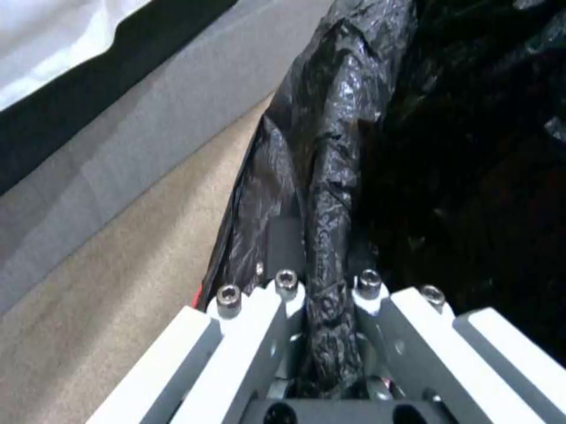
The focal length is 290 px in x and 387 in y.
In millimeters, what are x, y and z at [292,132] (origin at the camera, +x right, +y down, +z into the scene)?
(4, -29, 140)

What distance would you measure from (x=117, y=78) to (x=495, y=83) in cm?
41.6

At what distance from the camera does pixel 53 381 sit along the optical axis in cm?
39.2

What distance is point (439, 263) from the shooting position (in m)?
0.226

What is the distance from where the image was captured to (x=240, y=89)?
638mm

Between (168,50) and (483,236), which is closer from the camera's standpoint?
(483,236)

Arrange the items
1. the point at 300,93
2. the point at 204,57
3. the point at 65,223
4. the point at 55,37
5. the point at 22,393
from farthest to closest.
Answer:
the point at 204,57 > the point at 65,223 > the point at 22,393 > the point at 55,37 > the point at 300,93

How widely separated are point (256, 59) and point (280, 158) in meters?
0.552

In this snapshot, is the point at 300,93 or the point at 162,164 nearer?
the point at 300,93

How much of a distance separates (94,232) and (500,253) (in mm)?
565

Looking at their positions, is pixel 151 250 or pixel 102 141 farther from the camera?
pixel 151 250

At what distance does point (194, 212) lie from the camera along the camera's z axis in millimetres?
545

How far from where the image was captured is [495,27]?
0.517 feet

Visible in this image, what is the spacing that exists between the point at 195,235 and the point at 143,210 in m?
0.110

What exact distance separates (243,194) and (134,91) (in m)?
0.387

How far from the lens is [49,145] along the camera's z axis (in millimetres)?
334

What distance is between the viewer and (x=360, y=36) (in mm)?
121

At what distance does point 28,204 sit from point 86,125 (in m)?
0.121

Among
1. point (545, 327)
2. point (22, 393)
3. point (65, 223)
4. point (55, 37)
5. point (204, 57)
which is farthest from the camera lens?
point (204, 57)

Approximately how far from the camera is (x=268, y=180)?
0.139 metres

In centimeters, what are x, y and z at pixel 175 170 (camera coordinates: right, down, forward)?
(-21.9, -6.2, 58.9)

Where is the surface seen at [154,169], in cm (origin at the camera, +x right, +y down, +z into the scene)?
(-24.4, -5.9, 54.5)

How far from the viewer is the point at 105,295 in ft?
1.494
